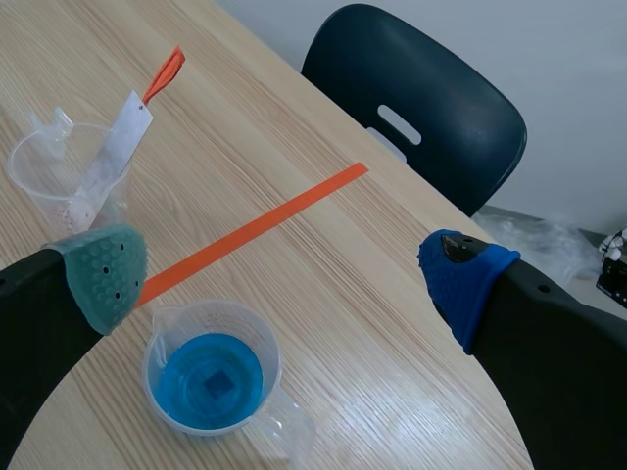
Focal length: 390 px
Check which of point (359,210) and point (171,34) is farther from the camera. point (171,34)
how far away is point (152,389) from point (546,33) around 1257 mm
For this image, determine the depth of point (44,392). around 84 mm
